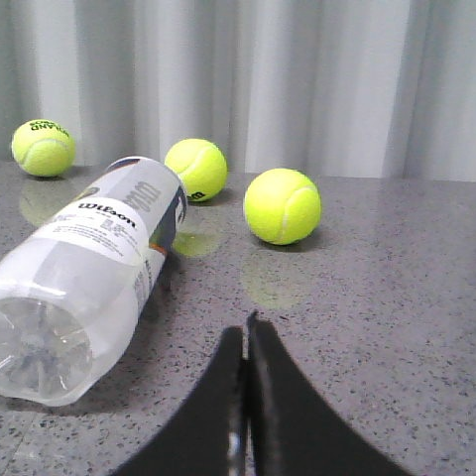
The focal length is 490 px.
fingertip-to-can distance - 12.8 cm
